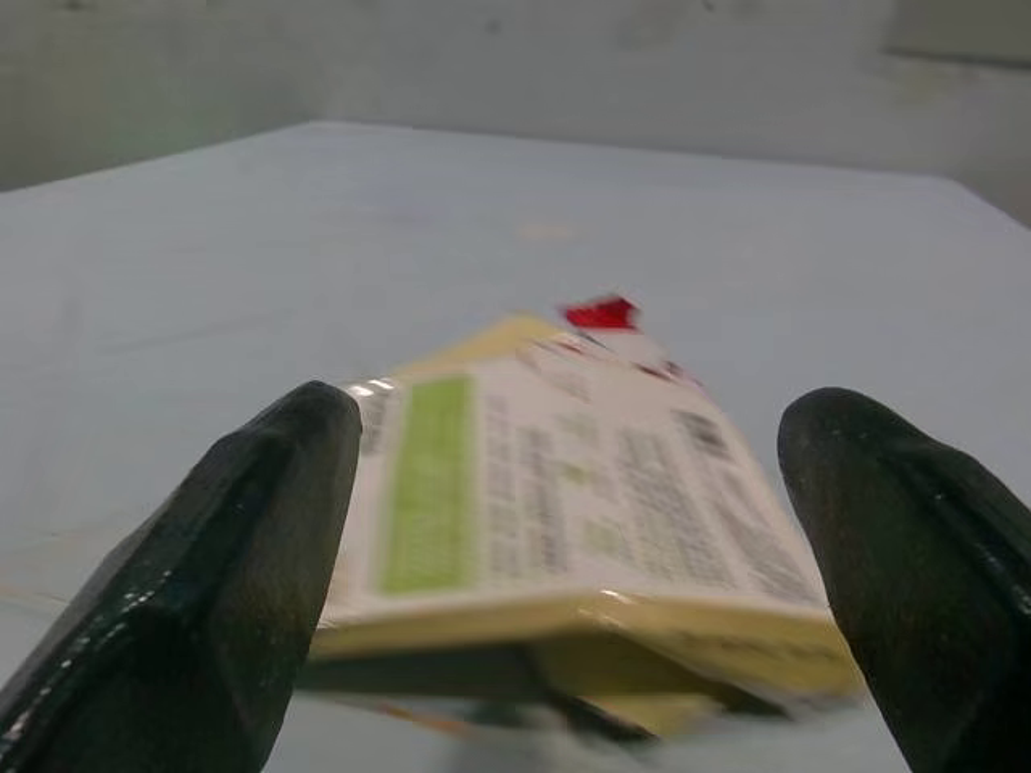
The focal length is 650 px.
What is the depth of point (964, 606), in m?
0.063
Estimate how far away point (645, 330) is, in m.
0.327
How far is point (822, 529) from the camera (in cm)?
9.1
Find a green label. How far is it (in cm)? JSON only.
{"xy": [427, 516], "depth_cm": 16.4}
